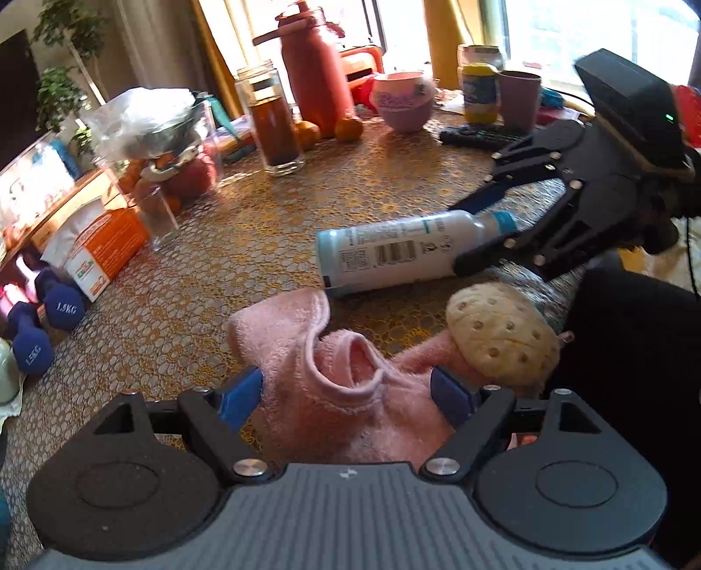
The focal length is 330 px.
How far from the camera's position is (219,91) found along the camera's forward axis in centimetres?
134.7

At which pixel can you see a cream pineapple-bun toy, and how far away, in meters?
(503, 333), 0.163 meters

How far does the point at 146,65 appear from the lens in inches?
45.48

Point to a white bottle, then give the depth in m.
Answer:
(394,254), 0.234 m

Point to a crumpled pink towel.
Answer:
[306,337]

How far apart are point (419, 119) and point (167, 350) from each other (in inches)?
18.99

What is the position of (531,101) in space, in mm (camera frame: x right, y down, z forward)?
(288, -298, 389)

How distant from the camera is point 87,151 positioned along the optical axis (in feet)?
3.893

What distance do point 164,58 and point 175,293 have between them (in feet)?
5.374

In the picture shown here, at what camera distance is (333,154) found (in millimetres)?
493

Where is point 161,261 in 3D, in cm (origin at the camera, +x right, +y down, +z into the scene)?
(-24.7, -4.1, 38.4)

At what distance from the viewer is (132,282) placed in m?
0.367

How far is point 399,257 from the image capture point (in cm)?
23.4

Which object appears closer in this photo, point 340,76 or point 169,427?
point 169,427

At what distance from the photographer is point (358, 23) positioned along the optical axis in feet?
6.964

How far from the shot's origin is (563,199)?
173mm

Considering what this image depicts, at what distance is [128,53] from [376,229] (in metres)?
1.908

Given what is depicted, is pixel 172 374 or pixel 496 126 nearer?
pixel 172 374

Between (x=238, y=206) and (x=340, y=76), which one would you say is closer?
(x=238, y=206)

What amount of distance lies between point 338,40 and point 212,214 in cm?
41.3
